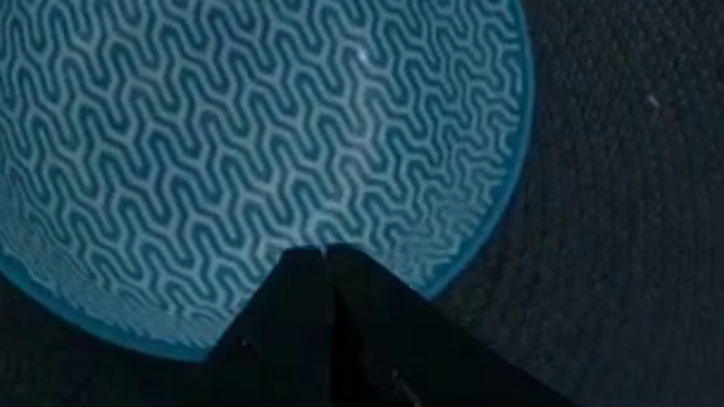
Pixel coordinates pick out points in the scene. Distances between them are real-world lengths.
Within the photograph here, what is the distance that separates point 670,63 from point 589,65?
0.026 m

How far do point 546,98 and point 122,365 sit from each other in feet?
0.443

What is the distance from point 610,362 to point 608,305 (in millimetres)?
15

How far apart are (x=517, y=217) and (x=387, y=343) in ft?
0.469

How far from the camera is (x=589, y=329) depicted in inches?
8.36

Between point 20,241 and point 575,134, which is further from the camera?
point 575,134

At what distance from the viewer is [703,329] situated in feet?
0.726

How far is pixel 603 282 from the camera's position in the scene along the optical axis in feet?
0.710

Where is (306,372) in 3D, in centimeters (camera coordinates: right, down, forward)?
(-0.5, 1.5, 7.0)

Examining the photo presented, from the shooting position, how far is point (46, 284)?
12.9 cm

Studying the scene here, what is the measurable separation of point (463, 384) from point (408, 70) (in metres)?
0.113

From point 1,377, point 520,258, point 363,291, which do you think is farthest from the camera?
point 520,258

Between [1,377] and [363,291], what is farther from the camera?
[1,377]

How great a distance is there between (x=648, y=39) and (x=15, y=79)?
0.180m

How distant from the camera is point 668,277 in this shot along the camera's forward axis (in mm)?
222

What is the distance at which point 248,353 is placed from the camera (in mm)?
72

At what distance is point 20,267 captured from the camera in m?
0.127

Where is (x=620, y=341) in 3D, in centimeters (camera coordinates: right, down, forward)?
(6.6, 3.6, 21.4)

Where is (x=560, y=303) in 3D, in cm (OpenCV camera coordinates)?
(5.1, 2.6, 21.2)

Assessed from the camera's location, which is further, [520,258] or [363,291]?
[520,258]

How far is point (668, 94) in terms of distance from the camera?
0.235m

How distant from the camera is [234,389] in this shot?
6.5 cm

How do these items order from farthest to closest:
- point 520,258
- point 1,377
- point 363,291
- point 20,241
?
point 520,258 > point 1,377 > point 20,241 > point 363,291
